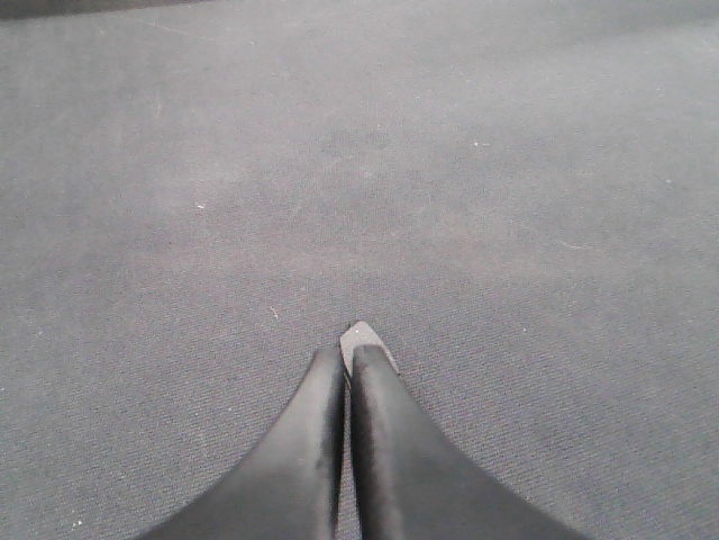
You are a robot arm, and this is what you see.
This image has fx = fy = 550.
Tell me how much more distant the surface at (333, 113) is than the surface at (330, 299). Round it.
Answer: Approximately 7 in.
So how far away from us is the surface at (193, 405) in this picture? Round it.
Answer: The surface at (193, 405) sits about 14 in away.
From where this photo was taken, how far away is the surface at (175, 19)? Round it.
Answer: Looks like 29 in.
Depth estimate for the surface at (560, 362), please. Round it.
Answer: Its depth is about 15 in.
